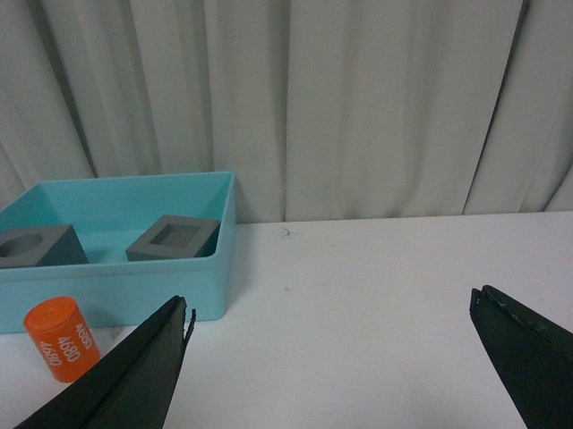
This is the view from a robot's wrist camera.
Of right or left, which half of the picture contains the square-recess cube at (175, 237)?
left
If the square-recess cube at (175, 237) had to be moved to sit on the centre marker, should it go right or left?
right
